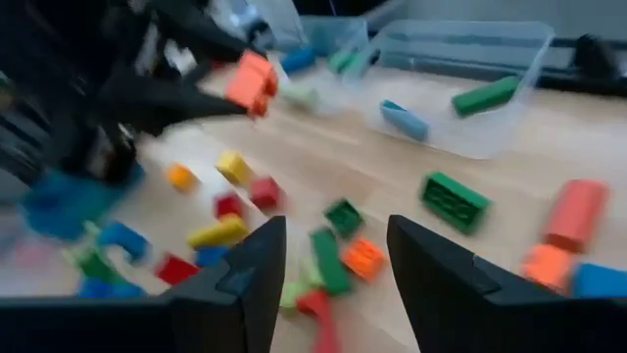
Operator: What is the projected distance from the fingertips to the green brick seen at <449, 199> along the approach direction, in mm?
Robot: Around 197 mm.
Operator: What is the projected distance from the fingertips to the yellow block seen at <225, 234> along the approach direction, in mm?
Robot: Around 266 mm.
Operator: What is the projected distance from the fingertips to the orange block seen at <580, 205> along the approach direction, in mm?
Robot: Around 146 mm.
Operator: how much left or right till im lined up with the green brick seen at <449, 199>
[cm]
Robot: Right by 12.5 cm.
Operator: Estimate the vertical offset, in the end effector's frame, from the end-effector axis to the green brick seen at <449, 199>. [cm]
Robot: Down by 7.8 cm.
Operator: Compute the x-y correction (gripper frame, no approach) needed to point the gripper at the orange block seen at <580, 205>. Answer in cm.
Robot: Right by 21.4 cm, down by 6.0 cm.
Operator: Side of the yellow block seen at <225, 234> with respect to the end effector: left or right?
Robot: Left.
